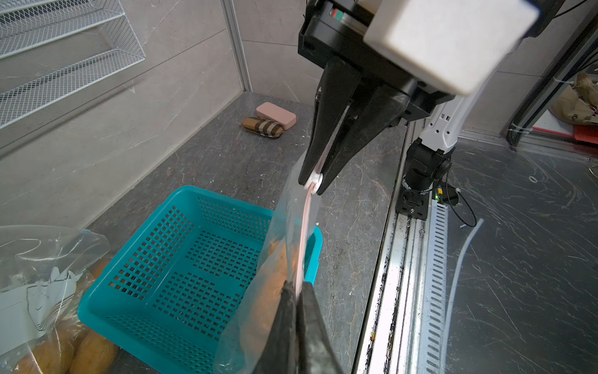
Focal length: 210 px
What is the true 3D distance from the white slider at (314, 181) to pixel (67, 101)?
I get 26.1 inches.

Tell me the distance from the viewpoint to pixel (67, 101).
Roughly 18.9 inches from the viewpoint.

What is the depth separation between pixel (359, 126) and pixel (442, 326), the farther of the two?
Looks like 9.7 inches.

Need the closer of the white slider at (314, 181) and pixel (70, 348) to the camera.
That would be the white slider at (314, 181).

